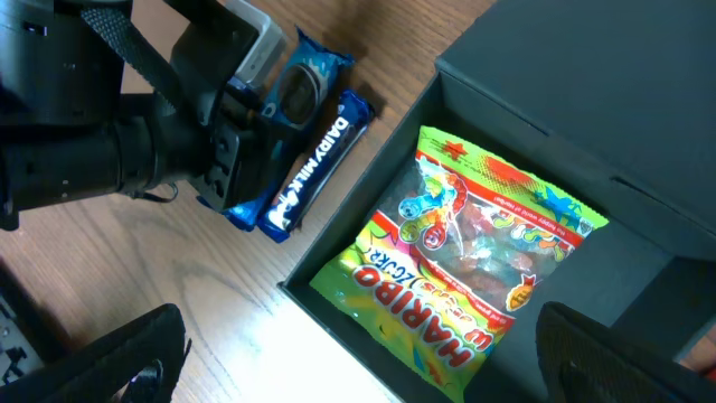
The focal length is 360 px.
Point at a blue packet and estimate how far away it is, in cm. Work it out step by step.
Pixel: (280, 219)
Edge pixels: (271, 238), (362, 98)
Span in the image = sqrt((362 - 271)^2 + (238 - 98)^2) = 167 px
Physical span: about 14.3 cm
Distance from the camera = focal length * physical span / span in the image = 360 * 14.3 / 167 = 30.8 cm
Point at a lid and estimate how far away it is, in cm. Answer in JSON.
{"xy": [597, 67], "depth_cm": 22.3}
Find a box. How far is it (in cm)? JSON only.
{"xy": [545, 90], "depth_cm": 21.6}
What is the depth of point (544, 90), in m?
0.216
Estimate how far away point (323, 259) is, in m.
0.279
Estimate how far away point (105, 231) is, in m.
0.409
